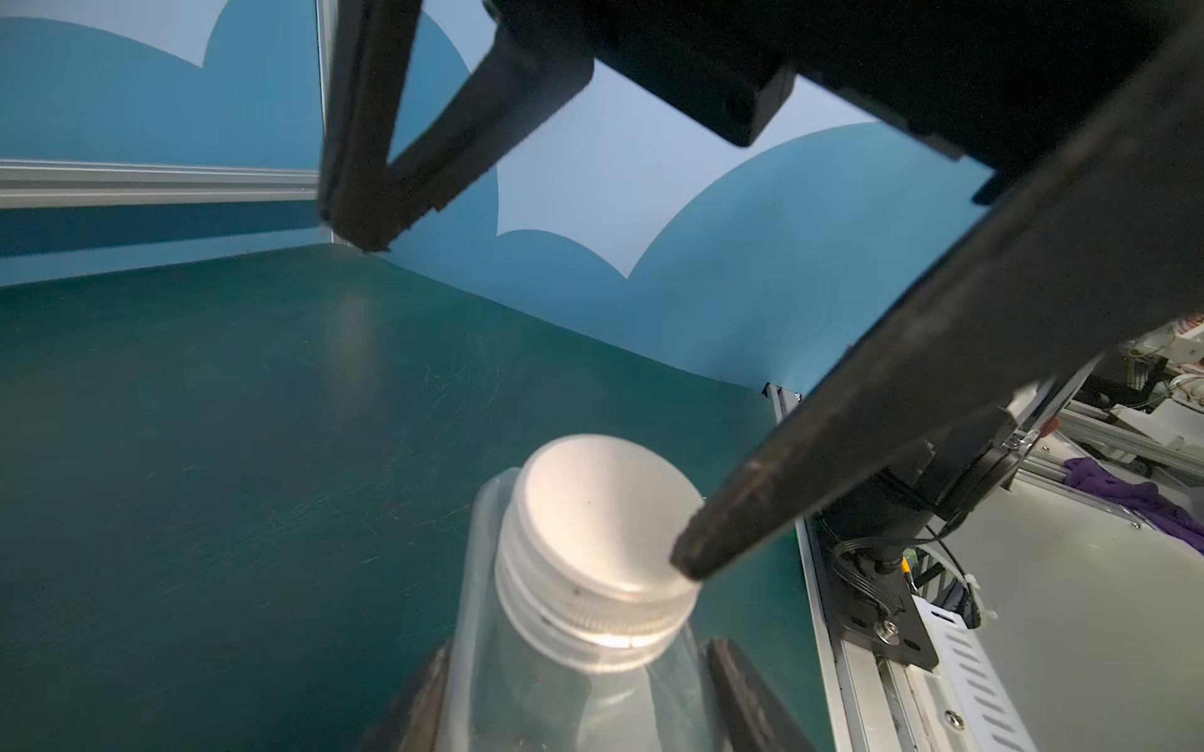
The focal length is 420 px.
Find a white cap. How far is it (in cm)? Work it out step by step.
Location: (596, 596)
Opposite edges: (501, 531), (680, 573)
Apparent size = sqrt((680 - 501)^2 + (573 - 531)^2) = 184 px
Actual size: about 3.2 cm
Distance from the camera = focal length * actual size / apparent size = 420 * 3.2 / 184 = 7.3 cm
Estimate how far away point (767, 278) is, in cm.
52.4
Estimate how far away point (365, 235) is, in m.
0.090
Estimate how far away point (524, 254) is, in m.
0.598
